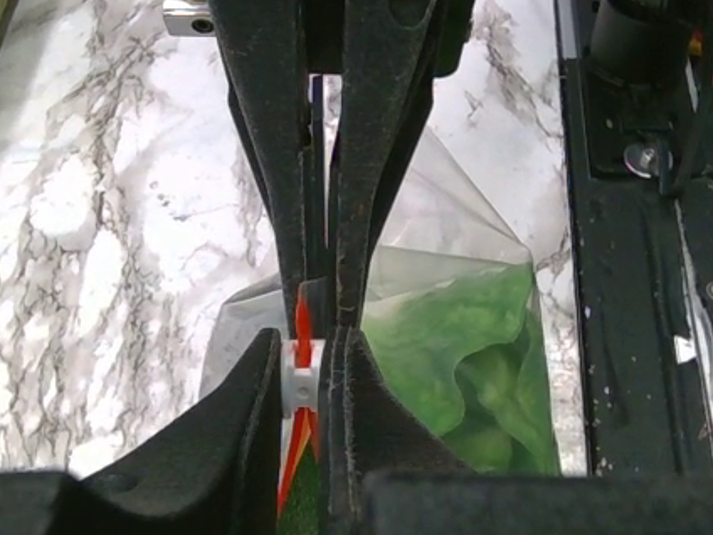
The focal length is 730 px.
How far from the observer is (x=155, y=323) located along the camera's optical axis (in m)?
0.435

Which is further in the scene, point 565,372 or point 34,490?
point 565,372

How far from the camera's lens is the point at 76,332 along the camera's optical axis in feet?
1.427

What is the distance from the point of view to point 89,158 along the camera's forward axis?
505 millimetres

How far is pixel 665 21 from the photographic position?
1.461 ft

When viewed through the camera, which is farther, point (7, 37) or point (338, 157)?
point (7, 37)

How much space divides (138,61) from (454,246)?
0.951ft

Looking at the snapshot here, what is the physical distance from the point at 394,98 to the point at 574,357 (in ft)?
1.003

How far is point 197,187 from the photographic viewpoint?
0.486 m

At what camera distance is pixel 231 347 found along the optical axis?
0.418 m

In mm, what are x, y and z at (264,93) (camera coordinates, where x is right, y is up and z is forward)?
(-17, 33, 136)

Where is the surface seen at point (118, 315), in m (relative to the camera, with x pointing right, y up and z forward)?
(-0.144, -0.029, 0.439)

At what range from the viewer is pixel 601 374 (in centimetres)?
40.3

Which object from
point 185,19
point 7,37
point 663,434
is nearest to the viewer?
point 185,19

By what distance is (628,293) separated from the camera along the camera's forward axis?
0.428 meters

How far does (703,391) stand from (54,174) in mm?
431

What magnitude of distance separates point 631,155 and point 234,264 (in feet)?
0.861

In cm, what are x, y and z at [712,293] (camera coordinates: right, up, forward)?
(20.3, -1.5, 41.9)

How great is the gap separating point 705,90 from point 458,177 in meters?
0.165

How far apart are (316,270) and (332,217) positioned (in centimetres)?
1.1

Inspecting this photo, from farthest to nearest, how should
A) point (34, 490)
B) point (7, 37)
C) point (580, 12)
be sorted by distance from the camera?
point (7, 37)
point (580, 12)
point (34, 490)

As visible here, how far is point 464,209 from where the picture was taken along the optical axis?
0.465m

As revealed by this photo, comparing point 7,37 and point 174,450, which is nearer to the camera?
point 174,450
